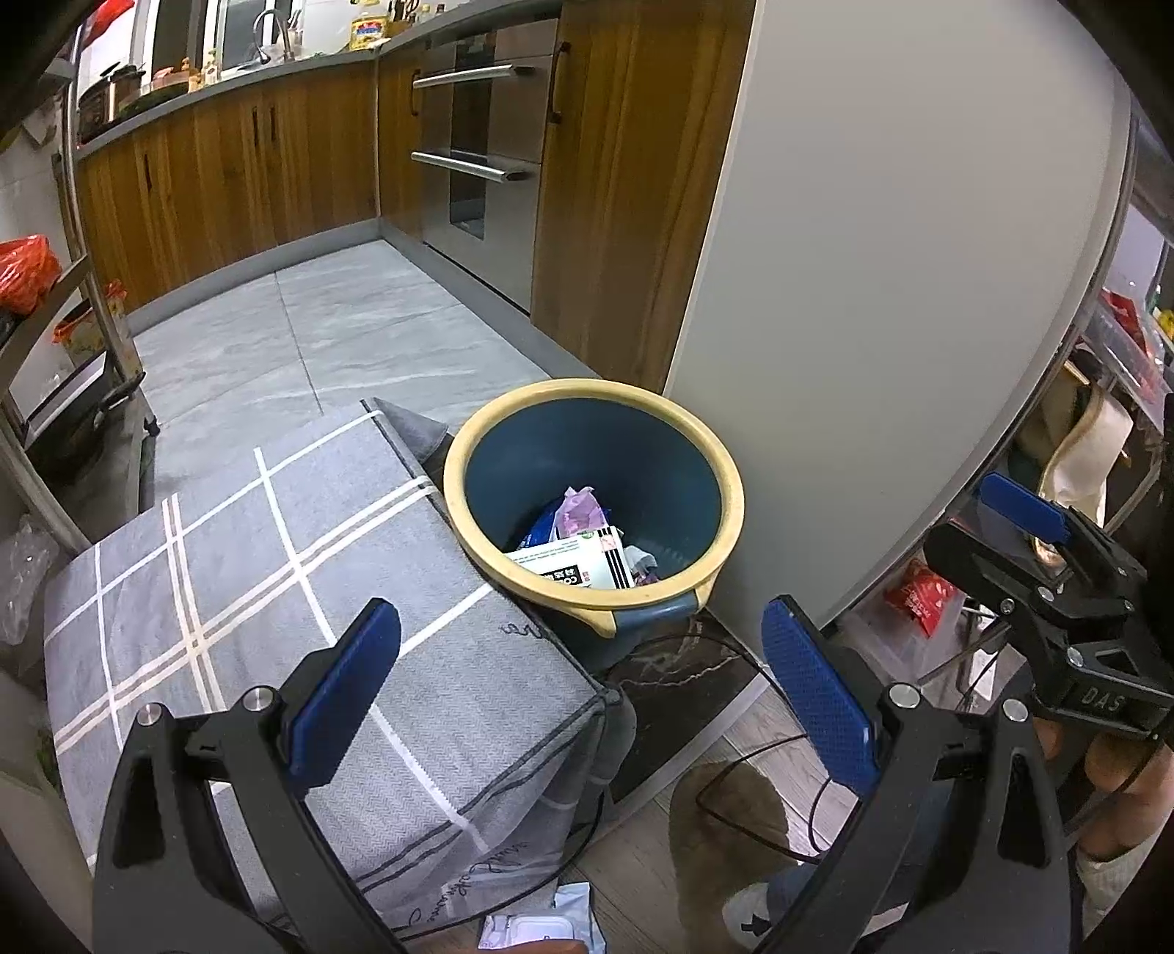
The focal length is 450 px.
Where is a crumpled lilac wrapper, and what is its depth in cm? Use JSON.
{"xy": [580, 509], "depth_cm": 47.4}
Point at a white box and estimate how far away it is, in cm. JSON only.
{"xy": [580, 564], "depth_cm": 45.0}
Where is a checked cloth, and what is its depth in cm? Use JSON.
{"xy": [279, 588], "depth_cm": 30.2}
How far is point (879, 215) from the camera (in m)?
0.23
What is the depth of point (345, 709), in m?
0.07
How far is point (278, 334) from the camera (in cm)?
95.6
